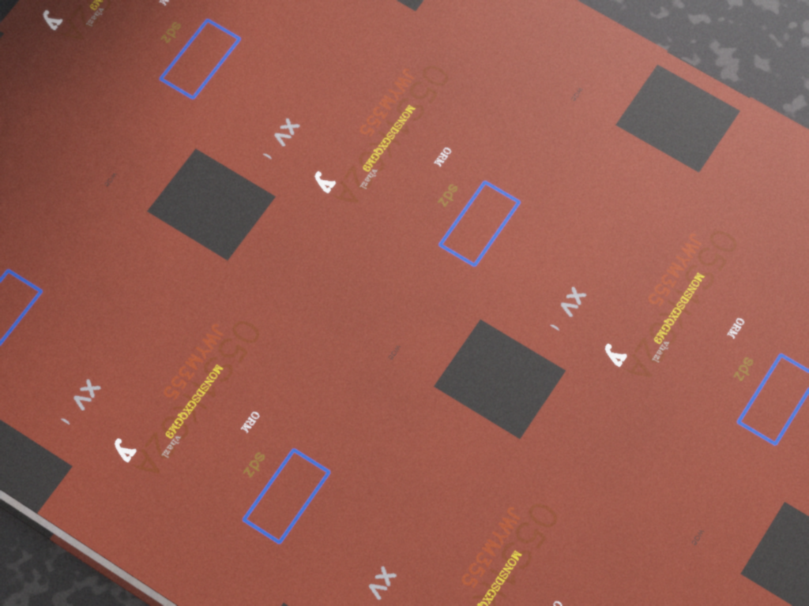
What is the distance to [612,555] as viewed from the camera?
0.456 metres

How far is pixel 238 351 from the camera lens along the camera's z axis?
47.3cm

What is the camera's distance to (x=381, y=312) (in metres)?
0.477

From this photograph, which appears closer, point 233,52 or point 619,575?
point 619,575

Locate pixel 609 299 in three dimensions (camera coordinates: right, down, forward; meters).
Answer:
(0.045, -0.001, 0.479)

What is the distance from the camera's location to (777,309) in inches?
18.82

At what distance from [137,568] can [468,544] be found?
69mm

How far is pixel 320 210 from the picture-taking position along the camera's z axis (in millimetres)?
487

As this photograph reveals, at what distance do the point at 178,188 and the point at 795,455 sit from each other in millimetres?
148

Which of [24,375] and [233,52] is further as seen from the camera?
[233,52]

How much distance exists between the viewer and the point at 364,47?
19.81 inches

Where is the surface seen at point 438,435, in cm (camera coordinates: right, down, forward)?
(0.7, 2.8, 46.6)

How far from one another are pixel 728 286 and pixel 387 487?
0.289 ft

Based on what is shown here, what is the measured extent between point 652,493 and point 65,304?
134mm

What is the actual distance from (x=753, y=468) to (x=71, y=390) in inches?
5.77

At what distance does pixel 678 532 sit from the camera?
45.8cm

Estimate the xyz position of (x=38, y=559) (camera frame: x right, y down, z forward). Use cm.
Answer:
(-8.0, 5.6, 47.5)

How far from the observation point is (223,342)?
47.4 centimetres

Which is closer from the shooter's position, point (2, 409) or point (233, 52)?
point (2, 409)

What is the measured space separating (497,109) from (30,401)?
0.124 m

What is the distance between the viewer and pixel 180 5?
507 millimetres
